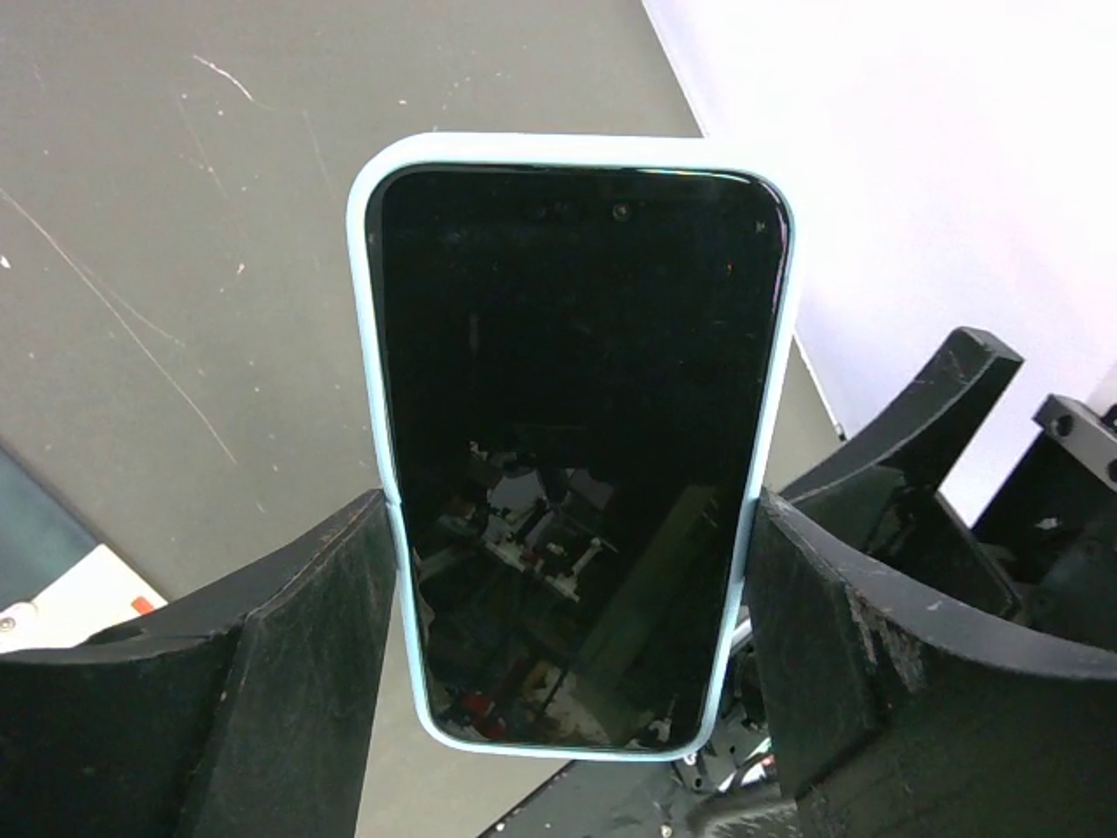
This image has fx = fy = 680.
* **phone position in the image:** (576, 439)
